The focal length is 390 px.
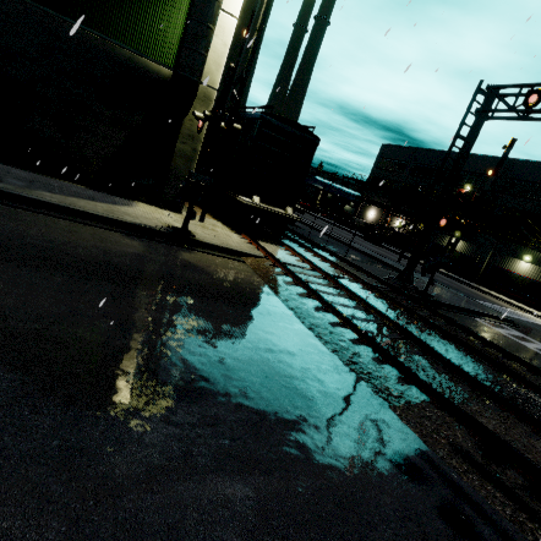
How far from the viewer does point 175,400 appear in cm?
461

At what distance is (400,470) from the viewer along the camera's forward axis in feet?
15.9

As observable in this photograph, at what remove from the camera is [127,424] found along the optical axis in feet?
12.9

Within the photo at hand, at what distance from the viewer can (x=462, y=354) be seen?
1095cm

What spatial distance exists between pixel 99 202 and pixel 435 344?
1135 cm

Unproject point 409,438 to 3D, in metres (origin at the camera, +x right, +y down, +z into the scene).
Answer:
(2.07, 2.53, 5.69)

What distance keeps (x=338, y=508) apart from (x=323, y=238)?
1255 inches

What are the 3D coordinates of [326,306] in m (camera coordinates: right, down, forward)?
(1.48, 1.00, 10.40)

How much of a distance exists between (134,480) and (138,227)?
9407 mm

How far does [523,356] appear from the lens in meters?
14.6

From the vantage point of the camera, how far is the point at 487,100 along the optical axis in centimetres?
1681

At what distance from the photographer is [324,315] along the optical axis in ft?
32.5

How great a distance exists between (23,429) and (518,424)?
828cm

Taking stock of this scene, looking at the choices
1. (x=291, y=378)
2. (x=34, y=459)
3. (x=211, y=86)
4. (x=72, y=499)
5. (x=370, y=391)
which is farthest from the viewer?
(x=211, y=86)

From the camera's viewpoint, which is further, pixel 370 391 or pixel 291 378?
pixel 370 391

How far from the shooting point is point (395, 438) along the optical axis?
5.56 m

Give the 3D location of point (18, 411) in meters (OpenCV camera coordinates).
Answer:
(-2.39, 1.35, 3.60)

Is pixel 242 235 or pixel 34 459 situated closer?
pixel 34 459

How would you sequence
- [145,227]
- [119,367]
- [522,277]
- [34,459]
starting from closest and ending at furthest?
[34,459], [119,367], [145,227], [522,277]

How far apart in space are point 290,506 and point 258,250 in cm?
1152

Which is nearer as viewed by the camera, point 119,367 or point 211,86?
point 119,367

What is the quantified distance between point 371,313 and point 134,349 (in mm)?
8138

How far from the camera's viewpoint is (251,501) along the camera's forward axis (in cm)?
353
